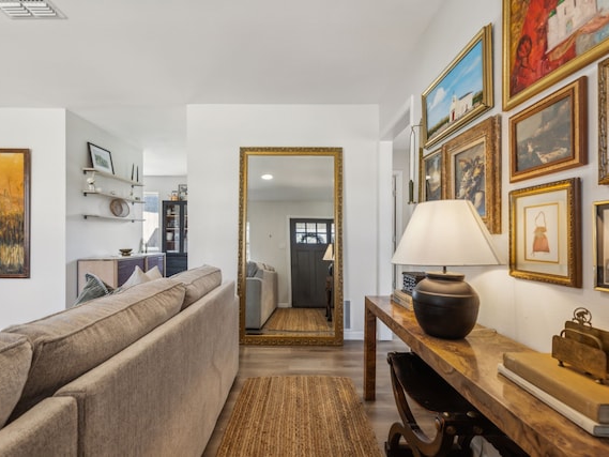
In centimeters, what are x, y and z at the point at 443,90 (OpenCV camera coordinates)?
(82, -81, 202)

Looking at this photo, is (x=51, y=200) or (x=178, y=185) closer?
(x=51, y=200)

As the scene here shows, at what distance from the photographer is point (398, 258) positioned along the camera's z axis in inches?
59.8

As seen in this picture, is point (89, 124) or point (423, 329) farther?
point (89, 124)

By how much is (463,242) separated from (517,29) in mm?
878

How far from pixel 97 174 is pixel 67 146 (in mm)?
516

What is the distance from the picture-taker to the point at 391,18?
2176mm

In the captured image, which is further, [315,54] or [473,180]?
[315,54]

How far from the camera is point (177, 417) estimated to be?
1255 millimetres

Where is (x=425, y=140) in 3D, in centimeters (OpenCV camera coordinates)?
(81, -59, 229)

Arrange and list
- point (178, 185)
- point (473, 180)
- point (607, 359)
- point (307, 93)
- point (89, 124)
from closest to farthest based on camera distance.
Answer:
point (607, 359) → point (473, 180) → point (307, 93) → point (89, 124) → point (178, 185)

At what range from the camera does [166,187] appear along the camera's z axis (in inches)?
289

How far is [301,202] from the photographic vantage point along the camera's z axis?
11.7ft

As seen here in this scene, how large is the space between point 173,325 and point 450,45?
6.82 ft

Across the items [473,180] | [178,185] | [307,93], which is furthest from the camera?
[178,185]

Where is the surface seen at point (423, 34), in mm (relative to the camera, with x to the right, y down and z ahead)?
(810, -1326, 2338)

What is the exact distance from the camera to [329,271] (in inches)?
139

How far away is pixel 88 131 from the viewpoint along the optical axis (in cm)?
400

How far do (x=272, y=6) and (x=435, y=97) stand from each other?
1141 mm

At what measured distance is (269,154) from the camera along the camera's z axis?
3516 millimetres

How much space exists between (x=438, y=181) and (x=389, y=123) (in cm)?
128

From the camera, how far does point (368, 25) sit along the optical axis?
224 cm

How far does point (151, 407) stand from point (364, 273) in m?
2.76
